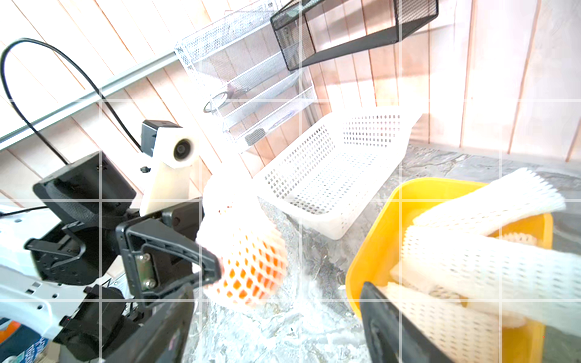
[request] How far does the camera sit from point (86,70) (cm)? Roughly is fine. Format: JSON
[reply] {"estimate_cm": 52}
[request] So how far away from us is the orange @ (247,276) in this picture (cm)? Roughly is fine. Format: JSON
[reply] {"estimate_cm": 15}
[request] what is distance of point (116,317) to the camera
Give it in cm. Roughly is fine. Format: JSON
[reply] {"estimate_cm": 35}
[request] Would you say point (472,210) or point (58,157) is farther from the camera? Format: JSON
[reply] {"estimate": "point (58,157)"}
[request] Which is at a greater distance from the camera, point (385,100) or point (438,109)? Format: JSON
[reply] {"estimate": "point (385,100)"}
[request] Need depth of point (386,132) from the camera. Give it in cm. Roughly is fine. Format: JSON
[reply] {"estimate_cm": 51}
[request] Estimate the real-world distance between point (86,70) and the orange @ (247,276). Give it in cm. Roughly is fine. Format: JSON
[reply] {"estimate_cm": 69}
